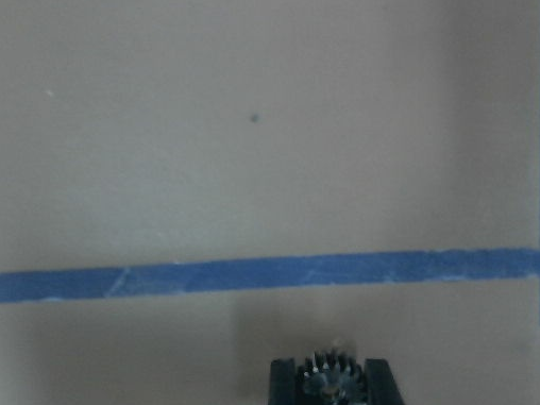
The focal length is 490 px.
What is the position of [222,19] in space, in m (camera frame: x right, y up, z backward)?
(-0.014, 0.055, -0.150)

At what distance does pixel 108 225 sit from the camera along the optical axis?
15.9cm

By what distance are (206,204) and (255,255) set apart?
0.074ft

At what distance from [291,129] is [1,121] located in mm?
90

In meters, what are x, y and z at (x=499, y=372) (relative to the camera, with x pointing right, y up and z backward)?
(0.075, -0.056, -0.157)

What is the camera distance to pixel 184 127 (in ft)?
0.506

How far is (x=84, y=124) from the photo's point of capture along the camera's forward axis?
15.6 cm

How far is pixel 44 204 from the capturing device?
160 millimetres

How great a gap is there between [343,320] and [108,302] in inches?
3.02

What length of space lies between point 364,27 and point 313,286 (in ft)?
0.267

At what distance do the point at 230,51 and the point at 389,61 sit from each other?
4.8 cm

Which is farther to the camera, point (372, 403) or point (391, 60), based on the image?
point (391, 60)

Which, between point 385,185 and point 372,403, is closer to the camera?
point 372,403

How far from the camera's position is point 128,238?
15.9cm

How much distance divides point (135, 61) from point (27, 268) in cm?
7.5

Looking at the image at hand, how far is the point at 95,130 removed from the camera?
156 mm

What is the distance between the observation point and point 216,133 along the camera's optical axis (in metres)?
0.154

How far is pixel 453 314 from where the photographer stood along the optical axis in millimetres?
156

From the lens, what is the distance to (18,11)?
153 mm

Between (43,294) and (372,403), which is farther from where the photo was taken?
(43,294)

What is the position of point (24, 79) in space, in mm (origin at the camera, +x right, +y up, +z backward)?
(-75, 38, -155)
